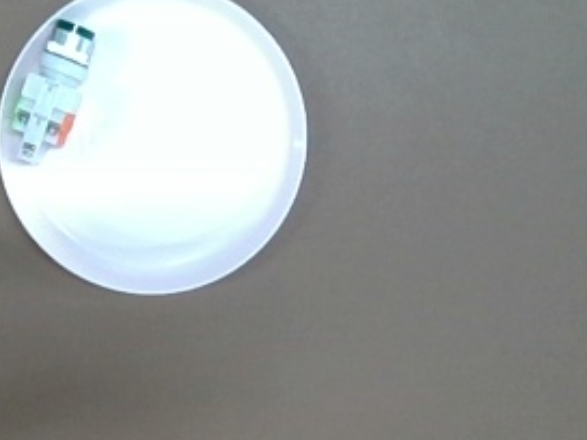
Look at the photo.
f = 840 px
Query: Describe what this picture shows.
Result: A round white dish on a plain grey-brown surface has a small pale plastic part with green and orange-red pieces near its left edge.
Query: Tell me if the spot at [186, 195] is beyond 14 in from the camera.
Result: yes
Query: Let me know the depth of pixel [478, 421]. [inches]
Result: around 22.2 in
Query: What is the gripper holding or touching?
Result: No gripper is visible in the photo, and nothing is seen being held.
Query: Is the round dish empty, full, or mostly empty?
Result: Mostly empty
